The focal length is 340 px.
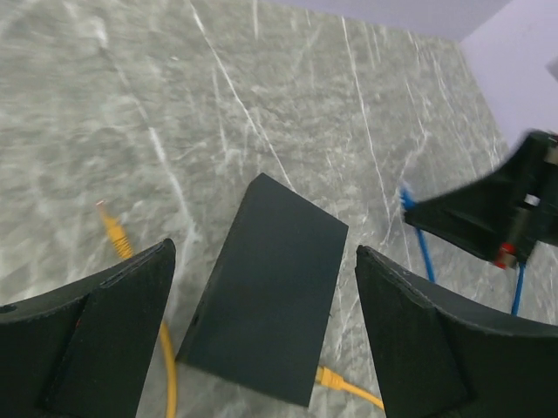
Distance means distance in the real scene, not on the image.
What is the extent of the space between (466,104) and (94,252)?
24.78 inches

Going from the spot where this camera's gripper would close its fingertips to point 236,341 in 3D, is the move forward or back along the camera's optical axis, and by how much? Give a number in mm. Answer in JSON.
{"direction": "forward", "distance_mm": 84}

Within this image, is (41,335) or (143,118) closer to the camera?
(41,335)

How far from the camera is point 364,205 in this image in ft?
1.25

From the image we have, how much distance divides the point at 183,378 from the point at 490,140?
62.3 centimetres

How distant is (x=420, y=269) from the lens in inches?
15.42

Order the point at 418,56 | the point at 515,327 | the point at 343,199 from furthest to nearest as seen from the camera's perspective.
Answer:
the point at 418,56 → the point at 343,199 → the point at 515,327

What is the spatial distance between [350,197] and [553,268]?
0.44m

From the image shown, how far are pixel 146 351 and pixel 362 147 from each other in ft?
1.15

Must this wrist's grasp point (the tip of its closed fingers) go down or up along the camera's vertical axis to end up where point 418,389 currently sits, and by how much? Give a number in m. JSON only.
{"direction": "down", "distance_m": 0.027}

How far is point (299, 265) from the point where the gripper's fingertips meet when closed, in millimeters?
135

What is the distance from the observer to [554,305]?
1.712 feet

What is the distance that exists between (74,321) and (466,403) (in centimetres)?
8.6

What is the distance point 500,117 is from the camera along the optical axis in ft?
2.15

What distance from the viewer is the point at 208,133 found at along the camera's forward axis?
308mm

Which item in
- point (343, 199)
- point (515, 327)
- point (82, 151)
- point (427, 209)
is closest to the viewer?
point (515, 327)

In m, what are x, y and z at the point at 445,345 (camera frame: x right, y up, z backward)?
(0.035, -0.028, -0.070)

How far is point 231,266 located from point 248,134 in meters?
0.14

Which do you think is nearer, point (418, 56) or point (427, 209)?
point (427, 209)

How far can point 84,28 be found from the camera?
28.0cm

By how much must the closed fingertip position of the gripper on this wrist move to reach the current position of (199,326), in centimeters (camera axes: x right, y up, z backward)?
(-4.6, -5.9, -7.6)

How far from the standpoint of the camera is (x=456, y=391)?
6.7 cm

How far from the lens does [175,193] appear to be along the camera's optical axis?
27.4 cm

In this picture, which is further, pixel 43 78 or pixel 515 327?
pixel 43 78

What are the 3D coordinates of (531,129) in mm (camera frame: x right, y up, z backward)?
(465, 150, -618)

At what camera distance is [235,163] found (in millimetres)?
312

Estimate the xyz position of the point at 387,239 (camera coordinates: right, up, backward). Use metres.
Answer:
(0.122, -0.031, -0.380)
